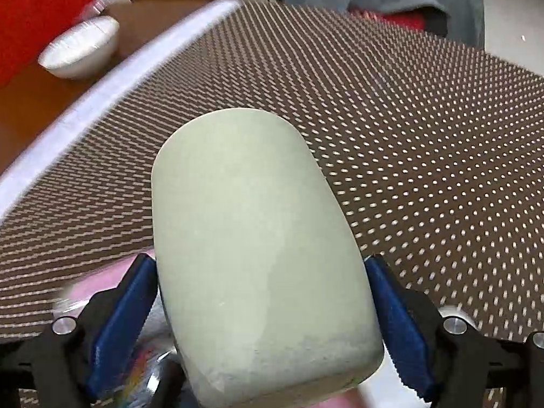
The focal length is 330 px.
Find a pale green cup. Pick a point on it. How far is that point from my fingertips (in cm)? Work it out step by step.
Where the fingertips would meet: pixel (262, 267), depth ≈ 12.9 cm
Pale green cup: pixel (259, 266), depth ≈ 9.1 cm
Forward = object depth − fingertip depth = 9.1 − 12.9 = -3.8 cm
Right of the fingertips ≈ -0.1 cm
Down from the fingertips ≈ -1.1 cm
Total distance = √(forward² + right² + down²) = √((-3.8)² + (-0.1)² + (-1.1)²) = 4.0 cm
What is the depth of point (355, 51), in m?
0.454
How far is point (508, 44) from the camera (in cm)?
165.8
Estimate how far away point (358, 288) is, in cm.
9.2
